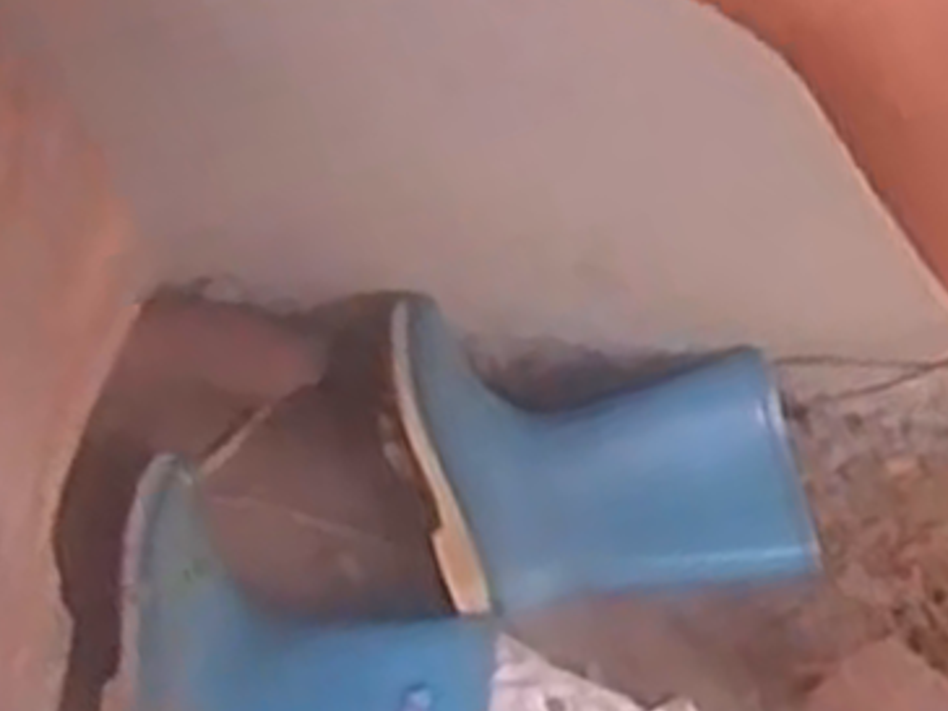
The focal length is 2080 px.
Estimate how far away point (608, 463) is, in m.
1.358
